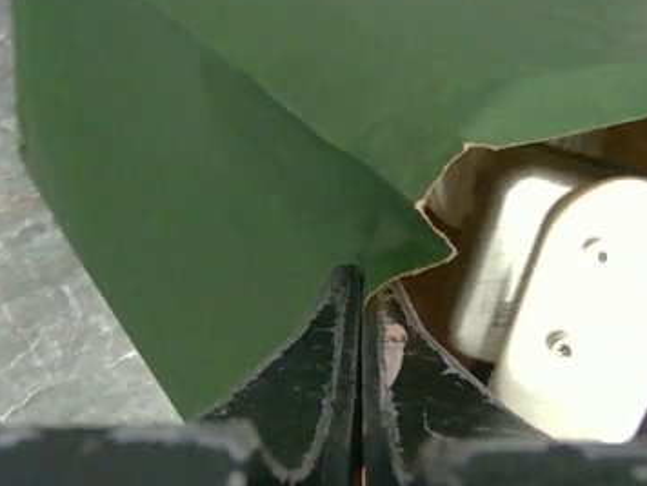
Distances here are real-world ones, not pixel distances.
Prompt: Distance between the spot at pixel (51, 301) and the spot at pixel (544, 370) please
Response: roughly 27.9 cm

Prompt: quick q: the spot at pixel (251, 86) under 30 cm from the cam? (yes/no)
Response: Yes.

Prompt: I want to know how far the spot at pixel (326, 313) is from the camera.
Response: Around 11.5 cm.

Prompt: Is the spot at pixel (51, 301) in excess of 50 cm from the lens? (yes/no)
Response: No.

